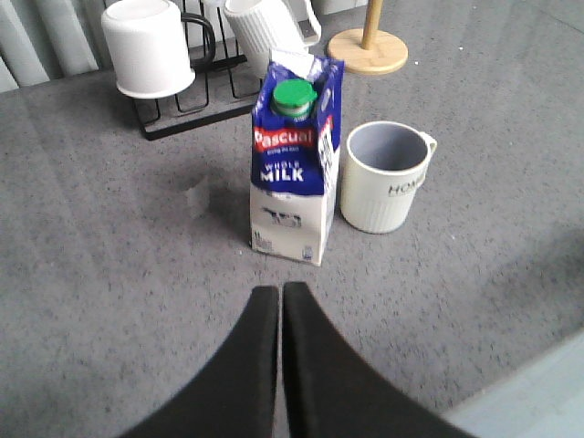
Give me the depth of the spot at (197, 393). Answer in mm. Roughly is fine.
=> 68 millimetres
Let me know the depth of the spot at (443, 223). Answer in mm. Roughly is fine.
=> 489 millimetres
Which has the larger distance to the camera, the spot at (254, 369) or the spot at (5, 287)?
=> The spot at (5, 287)
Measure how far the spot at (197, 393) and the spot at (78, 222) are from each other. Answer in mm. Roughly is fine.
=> 484 millimetres
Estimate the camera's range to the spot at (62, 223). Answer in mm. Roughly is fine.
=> 496 millimetres
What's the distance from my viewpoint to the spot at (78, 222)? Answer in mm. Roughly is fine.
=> 498 millimetres
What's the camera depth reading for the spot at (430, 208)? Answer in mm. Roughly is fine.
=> 503 millimetres
